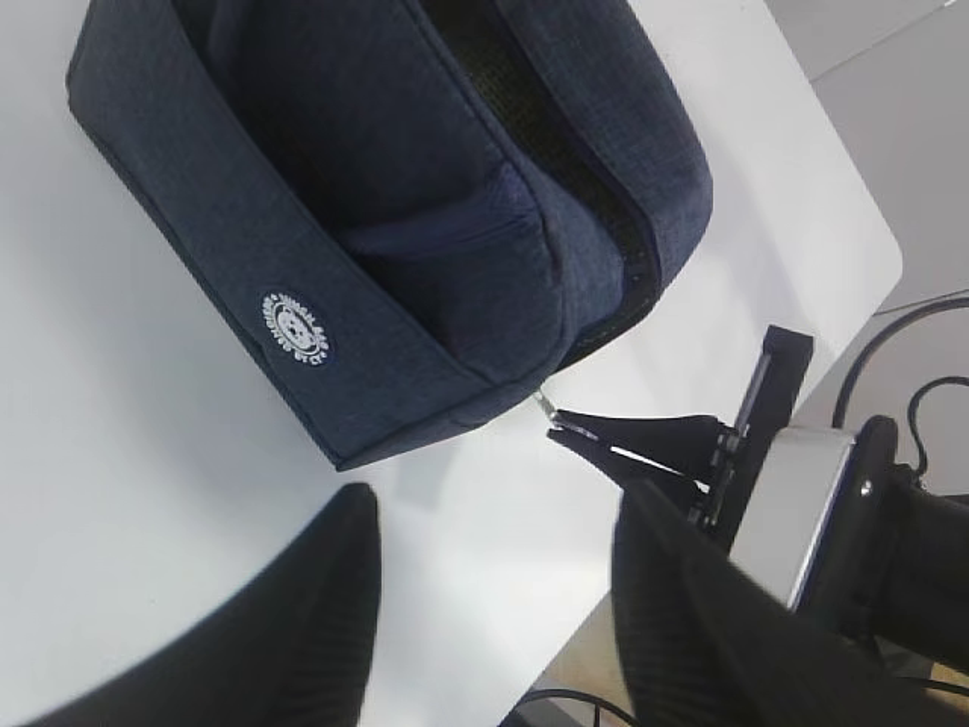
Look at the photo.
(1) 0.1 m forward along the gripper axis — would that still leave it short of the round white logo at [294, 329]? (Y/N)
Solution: Y
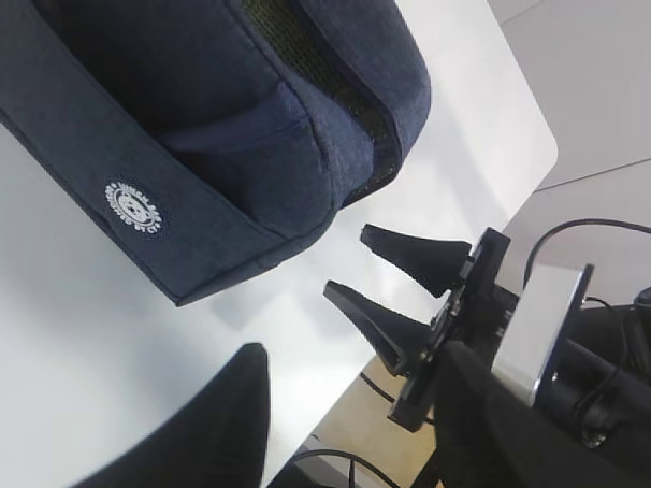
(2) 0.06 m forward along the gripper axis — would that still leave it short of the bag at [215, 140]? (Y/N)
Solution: Y
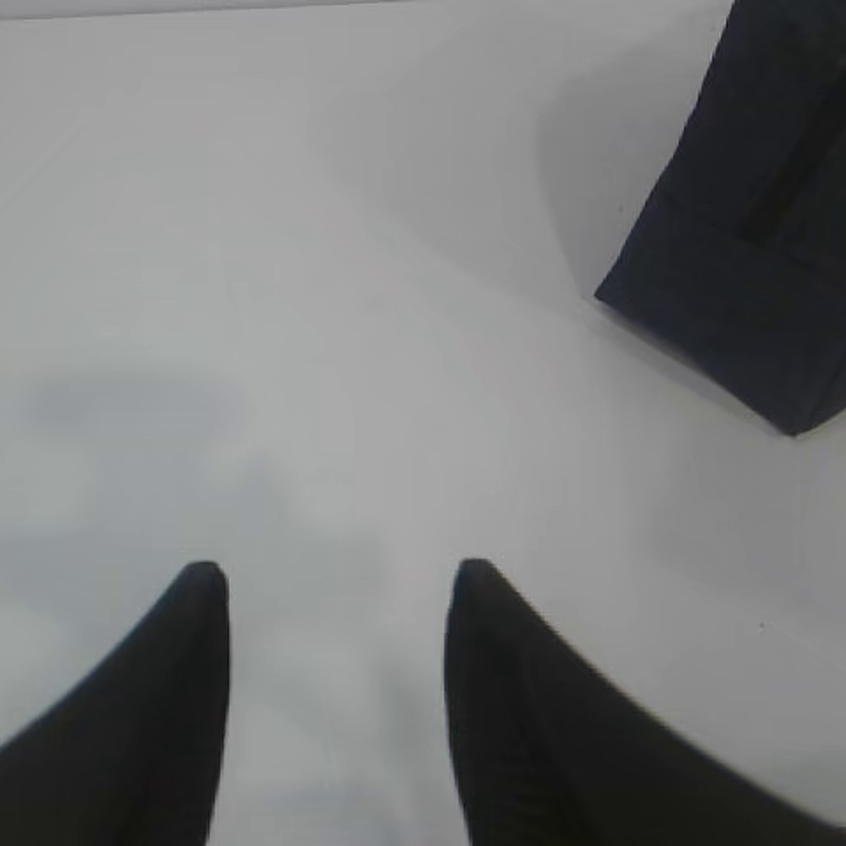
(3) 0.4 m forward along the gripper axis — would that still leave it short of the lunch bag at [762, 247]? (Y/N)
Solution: N
